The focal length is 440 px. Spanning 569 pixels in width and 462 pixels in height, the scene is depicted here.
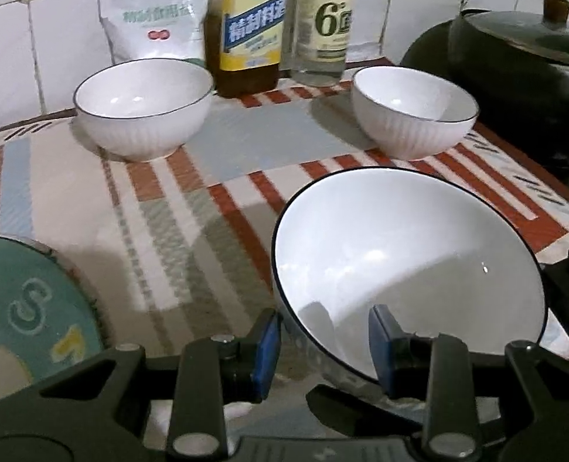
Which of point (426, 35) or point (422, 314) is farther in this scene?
point (426, 35)

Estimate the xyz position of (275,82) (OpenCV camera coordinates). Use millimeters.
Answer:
(-12, -168, 478)

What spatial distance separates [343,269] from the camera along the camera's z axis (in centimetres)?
21.5

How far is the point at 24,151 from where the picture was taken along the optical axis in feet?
1.180

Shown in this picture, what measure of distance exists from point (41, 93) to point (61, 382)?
1.427 ft

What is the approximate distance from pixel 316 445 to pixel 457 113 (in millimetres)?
398

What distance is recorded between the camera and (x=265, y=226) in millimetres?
312

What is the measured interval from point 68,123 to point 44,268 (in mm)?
247

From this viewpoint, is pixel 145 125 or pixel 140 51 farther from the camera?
pixel 140 51

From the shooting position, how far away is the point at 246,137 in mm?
398

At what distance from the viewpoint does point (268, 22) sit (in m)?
0.418

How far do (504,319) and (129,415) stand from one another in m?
0.163

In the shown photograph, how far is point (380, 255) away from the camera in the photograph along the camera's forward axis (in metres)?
0.221

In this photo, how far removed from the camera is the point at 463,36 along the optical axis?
18.89 inches

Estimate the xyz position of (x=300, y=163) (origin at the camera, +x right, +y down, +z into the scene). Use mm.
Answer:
(14, -57, 371)

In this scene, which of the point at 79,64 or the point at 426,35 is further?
the point at 426,35

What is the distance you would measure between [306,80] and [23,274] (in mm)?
386

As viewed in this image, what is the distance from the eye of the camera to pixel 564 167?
0.505m

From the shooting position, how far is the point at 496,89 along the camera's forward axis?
1.510 feet

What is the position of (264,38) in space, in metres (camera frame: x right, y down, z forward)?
(-0.023, -0.201, 0.427)

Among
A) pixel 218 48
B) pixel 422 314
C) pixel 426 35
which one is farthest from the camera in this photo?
pixel 426 35

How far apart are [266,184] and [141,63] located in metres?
0.175

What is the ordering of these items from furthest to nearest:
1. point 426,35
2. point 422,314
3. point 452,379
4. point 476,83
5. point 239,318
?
point 426,35
point 476,83
point 239,318
point 422,314
point 452,379
